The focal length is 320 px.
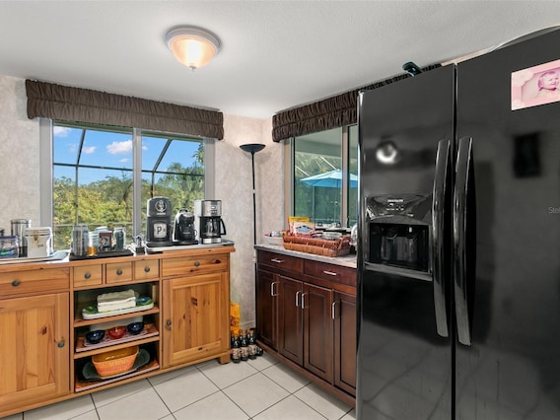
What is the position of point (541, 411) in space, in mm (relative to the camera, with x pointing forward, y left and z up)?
(931, -745, -575)

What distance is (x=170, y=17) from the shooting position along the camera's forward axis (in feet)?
5.24

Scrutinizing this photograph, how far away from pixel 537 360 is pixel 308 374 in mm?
1721

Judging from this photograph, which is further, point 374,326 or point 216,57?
point 216,57

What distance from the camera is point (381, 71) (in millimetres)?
2323

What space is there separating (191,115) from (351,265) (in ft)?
6.78

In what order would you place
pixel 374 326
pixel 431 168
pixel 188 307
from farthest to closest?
pixel 188 307
pixel 374 326
pixel 431 168

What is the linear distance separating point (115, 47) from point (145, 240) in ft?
5.08

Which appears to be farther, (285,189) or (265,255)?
(285,189)

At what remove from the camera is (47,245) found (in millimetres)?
2087

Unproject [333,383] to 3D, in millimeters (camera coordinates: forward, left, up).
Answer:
(2185, -366, -1187)

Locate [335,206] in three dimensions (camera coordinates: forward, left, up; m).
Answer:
(3.06, -0.53, 0.03)

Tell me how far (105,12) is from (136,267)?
161 cm

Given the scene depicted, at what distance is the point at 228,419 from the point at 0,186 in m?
2.31

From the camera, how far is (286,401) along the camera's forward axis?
7.27ft

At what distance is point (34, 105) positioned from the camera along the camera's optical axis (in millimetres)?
2304

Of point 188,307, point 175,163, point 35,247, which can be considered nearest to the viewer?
point 35,247

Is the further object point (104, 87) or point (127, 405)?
point (104, 87)

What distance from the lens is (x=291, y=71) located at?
7.58 ft

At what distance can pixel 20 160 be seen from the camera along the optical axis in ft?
7.65

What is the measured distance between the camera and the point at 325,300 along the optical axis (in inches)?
88.7

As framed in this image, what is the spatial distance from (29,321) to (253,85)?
2292mm

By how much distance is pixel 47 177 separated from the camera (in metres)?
2.47
